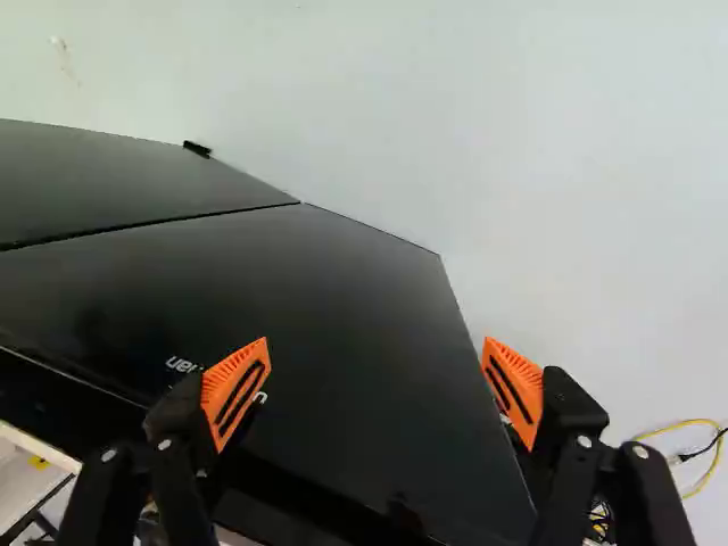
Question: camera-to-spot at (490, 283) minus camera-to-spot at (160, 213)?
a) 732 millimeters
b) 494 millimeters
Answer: b) 494 millimeters

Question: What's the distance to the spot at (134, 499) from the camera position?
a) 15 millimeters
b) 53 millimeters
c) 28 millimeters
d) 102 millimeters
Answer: d) 102 millimeters

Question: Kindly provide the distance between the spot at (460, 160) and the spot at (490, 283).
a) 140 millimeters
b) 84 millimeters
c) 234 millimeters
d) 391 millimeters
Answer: d) 391 millimeters

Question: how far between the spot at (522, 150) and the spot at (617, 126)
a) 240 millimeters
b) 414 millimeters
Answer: a) 240 millimeters

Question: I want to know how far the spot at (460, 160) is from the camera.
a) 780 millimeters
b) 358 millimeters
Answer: a) 780 millimeters

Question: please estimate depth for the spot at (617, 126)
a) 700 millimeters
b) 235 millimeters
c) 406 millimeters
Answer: a) 700 millimeters

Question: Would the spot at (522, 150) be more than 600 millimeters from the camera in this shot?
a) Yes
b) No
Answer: a) Yes

